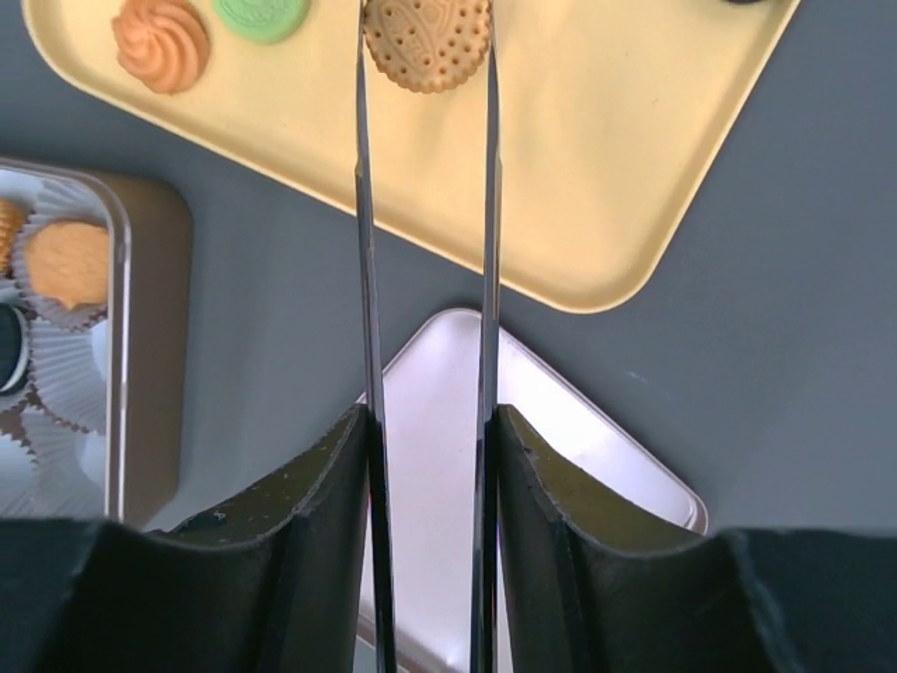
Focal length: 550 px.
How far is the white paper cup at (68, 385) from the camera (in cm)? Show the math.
Actual size ≈ 4.5 cm
Edges: (66, 331), (70, 424)
Apparent size = √((70 − 66)² + (424 − 331)²) = 93 px
Depth = focal length × actual size ÷ apparent size = 550 × 4.5 ÷ 93 = 26.6 cm
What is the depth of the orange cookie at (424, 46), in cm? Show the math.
Actual size ≈ 4.4 cm
Edges: (367, 46), (488, 46)
Apparent size = 488 − 367 = 121 px
Depth = focal length × actual size ÷ apparent size = 550 × 4.4 ÷ 121 = 20.0 cm
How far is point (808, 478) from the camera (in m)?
0.29
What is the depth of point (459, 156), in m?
0.26
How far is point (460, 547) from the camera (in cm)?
30.6
